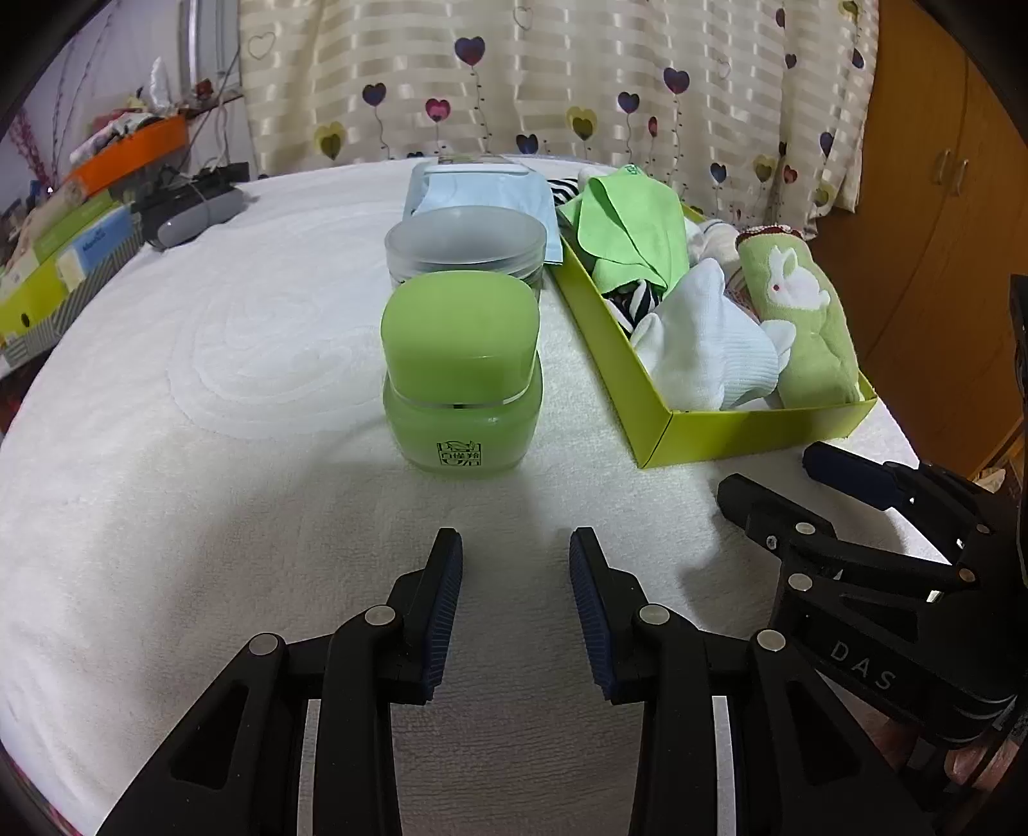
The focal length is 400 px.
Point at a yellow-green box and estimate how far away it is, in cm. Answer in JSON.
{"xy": [757, 430], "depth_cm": 14.1}
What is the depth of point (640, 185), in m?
0.18
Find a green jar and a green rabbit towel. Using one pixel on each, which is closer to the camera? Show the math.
Green jar: at (462, 372), depth ≈ 10.4 cm
Green rabbit towel: at (802, 321), depth ≈ 15.5 cm
Compare the depths: 10.4 < 15.5
Closer to the camera: green jar
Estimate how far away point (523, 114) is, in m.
0.53
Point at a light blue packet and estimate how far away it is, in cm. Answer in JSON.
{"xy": [489, 193], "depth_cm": 19.2}
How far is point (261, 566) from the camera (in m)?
0.12
